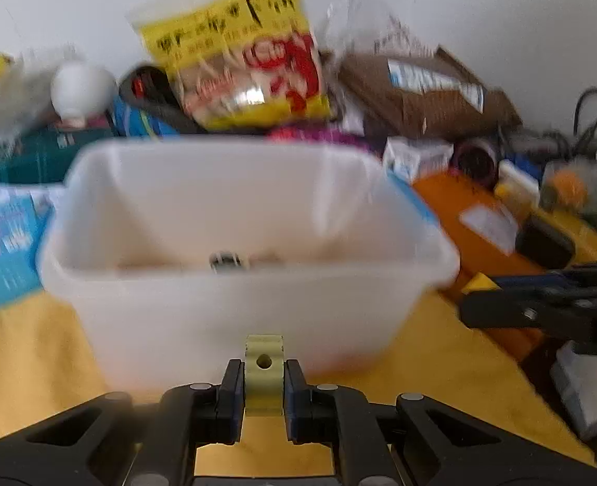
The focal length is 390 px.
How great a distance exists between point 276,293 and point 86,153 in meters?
0.198

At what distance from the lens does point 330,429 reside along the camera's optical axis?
0.097 metres

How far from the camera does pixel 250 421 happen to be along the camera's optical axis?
0.861 feet

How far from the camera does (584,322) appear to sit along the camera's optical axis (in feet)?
0.582

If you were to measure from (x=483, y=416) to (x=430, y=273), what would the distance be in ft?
0.542

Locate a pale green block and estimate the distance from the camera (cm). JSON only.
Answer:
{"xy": [263, 373], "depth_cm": 12.3}

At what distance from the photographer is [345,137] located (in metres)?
0.566

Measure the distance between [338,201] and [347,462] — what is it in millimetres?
331

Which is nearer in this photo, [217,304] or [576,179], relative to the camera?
[217,304]

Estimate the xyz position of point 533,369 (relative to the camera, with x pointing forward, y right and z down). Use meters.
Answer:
(0.363, 0.270, 0.133)

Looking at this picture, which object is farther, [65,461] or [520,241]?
[520,241]

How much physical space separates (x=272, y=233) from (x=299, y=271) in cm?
18.7

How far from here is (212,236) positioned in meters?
0.374

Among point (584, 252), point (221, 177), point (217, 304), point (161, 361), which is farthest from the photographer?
point (584, 252)

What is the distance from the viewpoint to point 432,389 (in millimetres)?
314

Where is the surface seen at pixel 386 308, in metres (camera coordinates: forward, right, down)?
(0.268, 0.063, 0.045)

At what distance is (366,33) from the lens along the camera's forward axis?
0.597m

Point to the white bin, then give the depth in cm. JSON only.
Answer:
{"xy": [248, 245], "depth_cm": 39.2}

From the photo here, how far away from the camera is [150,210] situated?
33.8 cm

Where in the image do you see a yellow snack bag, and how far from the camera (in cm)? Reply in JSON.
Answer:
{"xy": [243, 58], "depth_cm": 49.0}
